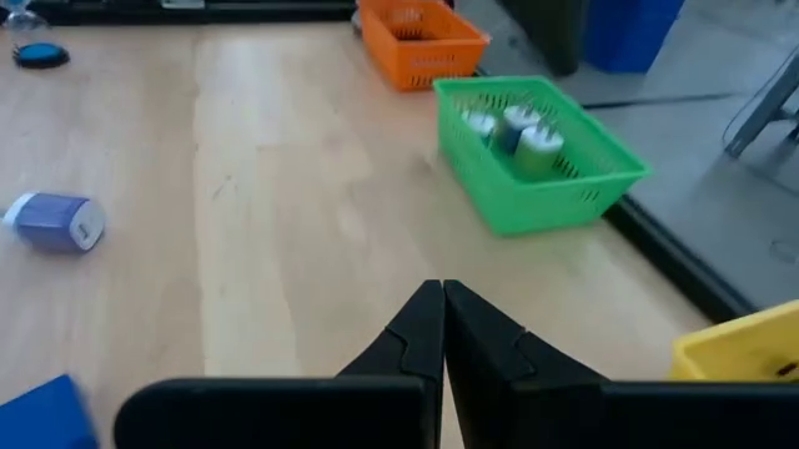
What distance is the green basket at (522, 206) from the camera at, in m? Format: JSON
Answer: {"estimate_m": 0.269}
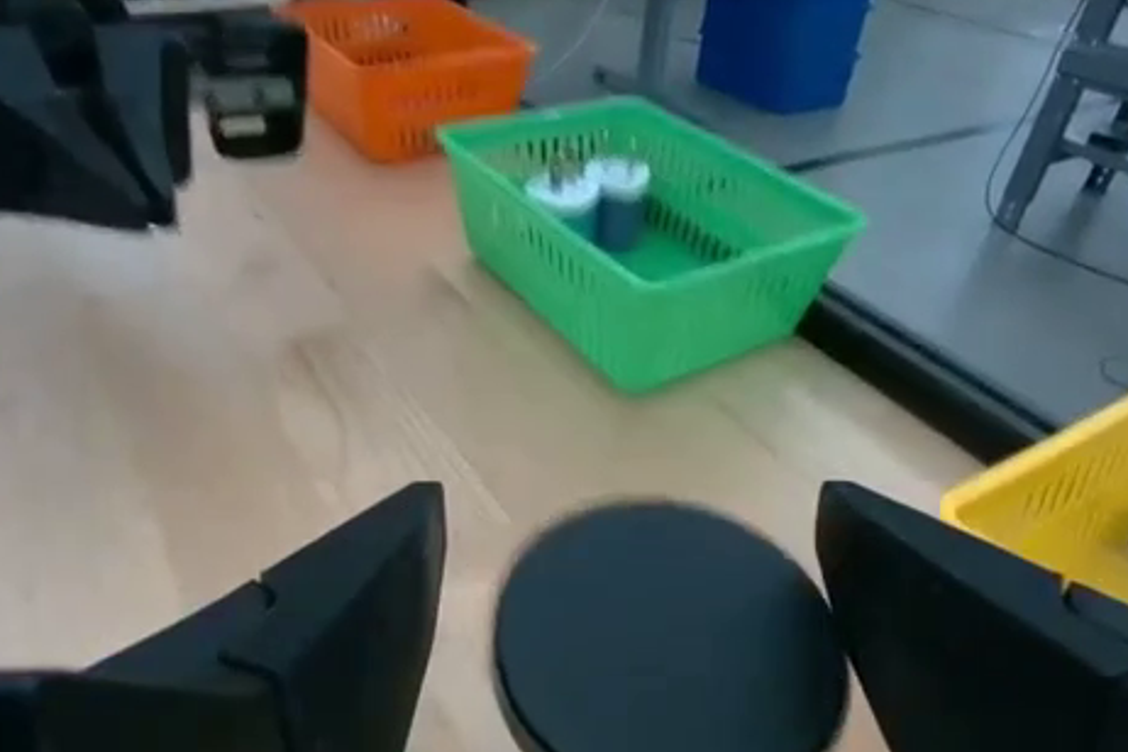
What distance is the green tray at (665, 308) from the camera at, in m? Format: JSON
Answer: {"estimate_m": 0.271}
